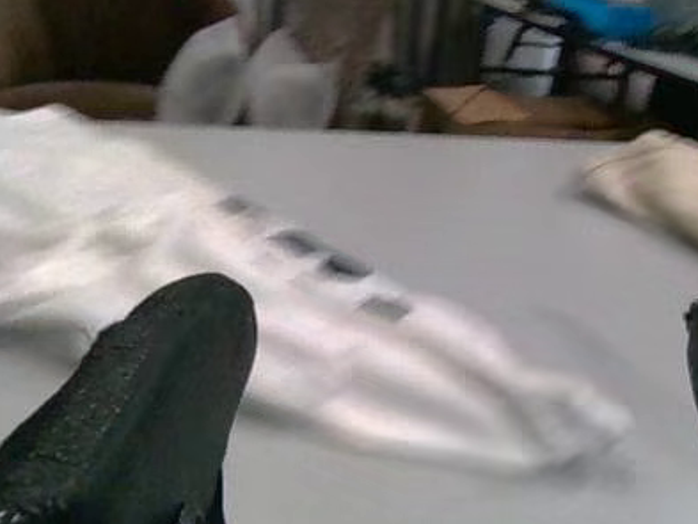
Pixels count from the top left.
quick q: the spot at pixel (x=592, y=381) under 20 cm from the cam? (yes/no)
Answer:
no
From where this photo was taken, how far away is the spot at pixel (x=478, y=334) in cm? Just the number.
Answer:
35.1
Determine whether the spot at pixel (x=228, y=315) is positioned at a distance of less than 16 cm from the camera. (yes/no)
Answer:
yes
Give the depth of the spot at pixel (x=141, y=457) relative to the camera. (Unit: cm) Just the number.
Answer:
6.8
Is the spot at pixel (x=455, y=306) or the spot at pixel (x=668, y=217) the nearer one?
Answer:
spot at pixel (x=455, y=306)
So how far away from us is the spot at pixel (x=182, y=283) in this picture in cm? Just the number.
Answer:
9.7
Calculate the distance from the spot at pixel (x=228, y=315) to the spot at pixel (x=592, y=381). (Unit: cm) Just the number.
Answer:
27.0
